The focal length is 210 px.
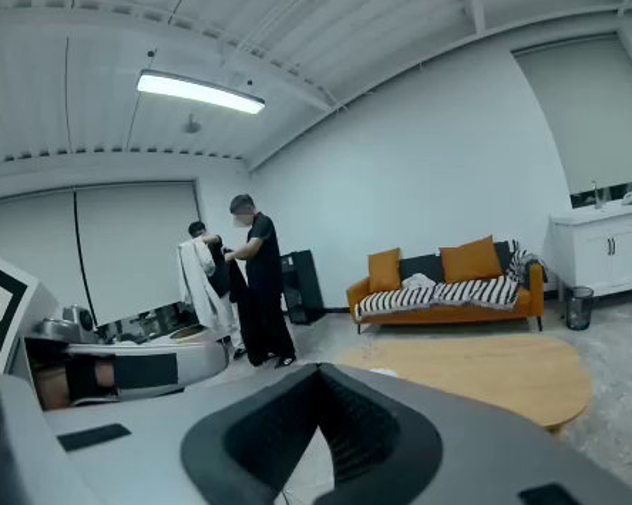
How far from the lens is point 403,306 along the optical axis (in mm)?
1755

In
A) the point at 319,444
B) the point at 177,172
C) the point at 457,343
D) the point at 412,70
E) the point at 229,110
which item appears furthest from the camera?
the point at 177,172

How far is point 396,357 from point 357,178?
2186 millimetres

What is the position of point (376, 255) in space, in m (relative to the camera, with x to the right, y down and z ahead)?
(0.706, 0.032, 2.453)

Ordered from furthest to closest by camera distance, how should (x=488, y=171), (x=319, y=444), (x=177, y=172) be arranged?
(x=177, y=172) > (x=488, y=171) > (x=319, y=444)

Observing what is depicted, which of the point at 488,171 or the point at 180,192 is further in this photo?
the point at 180,192

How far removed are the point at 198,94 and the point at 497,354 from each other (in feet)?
8.304

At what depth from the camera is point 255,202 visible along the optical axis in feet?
12.493

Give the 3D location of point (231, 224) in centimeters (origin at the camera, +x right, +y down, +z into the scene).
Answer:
(-136.8, -46.4, 334.3)

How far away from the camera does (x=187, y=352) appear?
11.9 cm

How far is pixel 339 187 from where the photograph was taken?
271.7 cm

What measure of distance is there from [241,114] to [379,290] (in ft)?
8.809

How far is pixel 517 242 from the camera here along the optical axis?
156.8cm

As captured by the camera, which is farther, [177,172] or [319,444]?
[177,172]

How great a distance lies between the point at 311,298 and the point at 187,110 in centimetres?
286.0

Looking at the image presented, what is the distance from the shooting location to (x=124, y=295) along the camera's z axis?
2.189 metres

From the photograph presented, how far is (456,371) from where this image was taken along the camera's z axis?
0.622m

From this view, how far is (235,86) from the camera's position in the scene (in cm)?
185.9

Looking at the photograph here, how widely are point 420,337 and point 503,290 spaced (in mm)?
812

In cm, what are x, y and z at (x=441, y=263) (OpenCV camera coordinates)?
(128.3, 11.1, 199.5)

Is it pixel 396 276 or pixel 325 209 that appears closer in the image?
pixel 396 276

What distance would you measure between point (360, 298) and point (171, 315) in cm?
260.1

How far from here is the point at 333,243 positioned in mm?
2923
